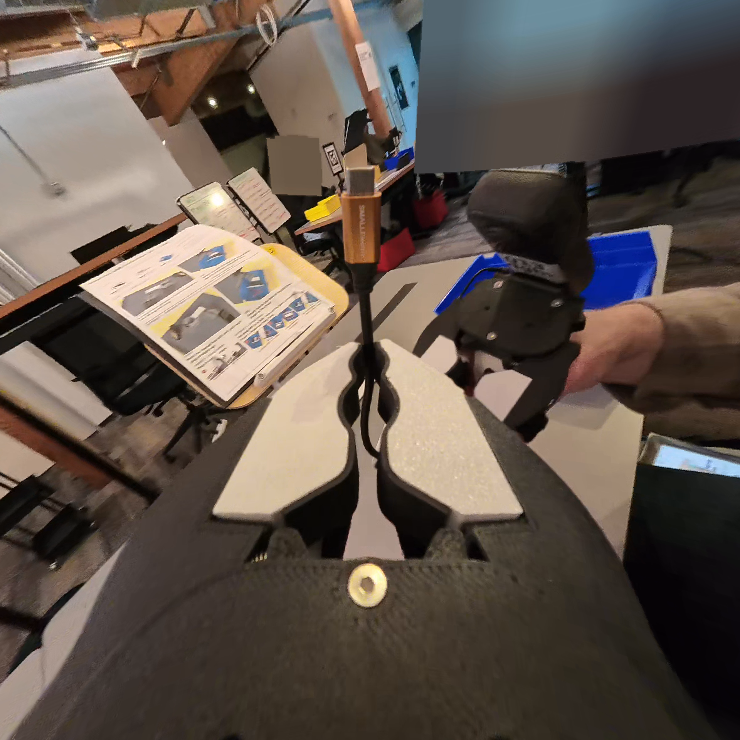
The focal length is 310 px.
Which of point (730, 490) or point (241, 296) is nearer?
point (730, 490)

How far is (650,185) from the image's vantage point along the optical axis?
2170 millimetres

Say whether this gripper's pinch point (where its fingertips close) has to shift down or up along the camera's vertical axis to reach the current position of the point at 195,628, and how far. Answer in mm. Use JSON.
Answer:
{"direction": "down", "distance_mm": 47}

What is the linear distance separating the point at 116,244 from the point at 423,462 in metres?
1.92

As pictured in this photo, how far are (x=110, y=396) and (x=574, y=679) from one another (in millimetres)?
2392

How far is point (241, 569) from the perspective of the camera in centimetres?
5.3

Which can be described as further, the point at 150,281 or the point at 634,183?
the point at 634,183

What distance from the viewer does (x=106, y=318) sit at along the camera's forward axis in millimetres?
1968

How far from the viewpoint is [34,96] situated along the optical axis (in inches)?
124.35

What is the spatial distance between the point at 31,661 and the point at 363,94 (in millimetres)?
5319

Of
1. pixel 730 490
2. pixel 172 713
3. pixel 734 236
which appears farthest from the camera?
pixel 734 236

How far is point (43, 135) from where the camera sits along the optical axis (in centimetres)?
322.7

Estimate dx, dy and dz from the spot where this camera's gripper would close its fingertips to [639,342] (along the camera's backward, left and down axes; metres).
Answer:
(-0.089, -0.200, -0.010)

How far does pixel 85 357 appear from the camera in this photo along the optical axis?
1819 mm

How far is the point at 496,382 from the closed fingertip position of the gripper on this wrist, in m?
0.09

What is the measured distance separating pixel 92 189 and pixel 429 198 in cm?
381.0

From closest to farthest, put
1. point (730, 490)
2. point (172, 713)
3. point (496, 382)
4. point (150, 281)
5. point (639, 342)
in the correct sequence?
point (172, 713)
point (496, 382)
point (639, 342)
point (730, 490)
point (150, 281)

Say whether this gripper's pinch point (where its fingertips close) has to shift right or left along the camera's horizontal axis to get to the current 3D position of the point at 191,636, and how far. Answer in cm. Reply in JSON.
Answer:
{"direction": "left", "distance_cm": 2.6}

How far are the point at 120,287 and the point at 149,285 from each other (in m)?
0.06

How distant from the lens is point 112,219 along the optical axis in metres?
3.66

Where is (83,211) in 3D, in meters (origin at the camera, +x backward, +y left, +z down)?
(-3.483, 3.210, -1.775)

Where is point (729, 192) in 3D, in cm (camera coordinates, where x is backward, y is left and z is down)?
(-176.0, -204.0, -100.9)

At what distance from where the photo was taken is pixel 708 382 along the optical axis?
0.24m

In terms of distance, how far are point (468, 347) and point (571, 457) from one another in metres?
0.28

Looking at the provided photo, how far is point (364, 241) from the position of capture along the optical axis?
10.2 cm

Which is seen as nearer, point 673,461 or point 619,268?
point 619,268

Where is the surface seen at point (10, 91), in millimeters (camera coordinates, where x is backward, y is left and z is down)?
(-3051, 3528, -2733)
